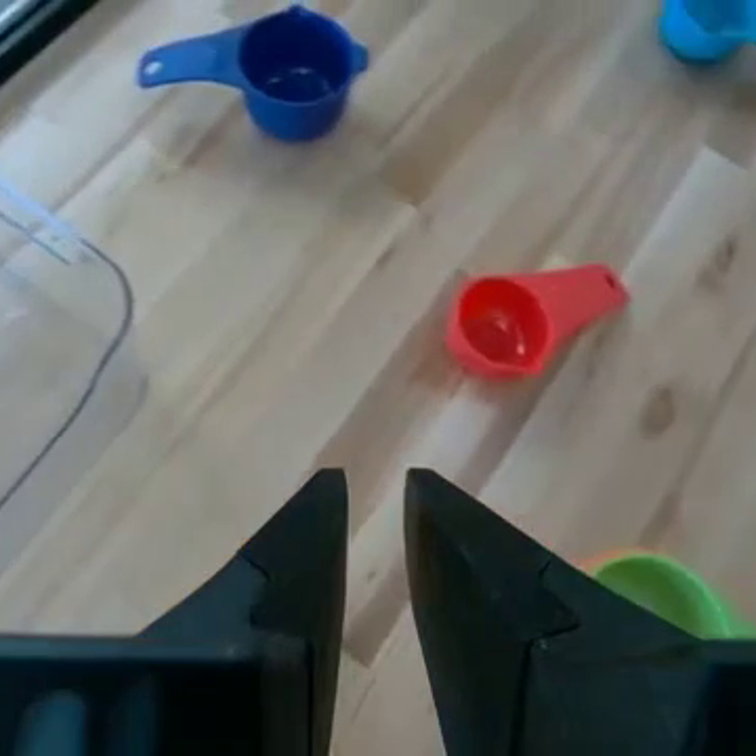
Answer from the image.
Q: Trimming the image from the bottom edge upward, which of the green cup at (649, 578) or the red plastic cup at (519, 313) stays visible longer?
A: the red plastic cup
Q: Which direction should a lid resting on the green cup at (649, 578) be shifted in the image to cover the red plastic cup at (519, 313) instead, right or left?
A: left
Q: Is it true or false that the red plastic cup at (519, 313) lies on the side of the green cup at (649, 578) opposite the right?
A: true
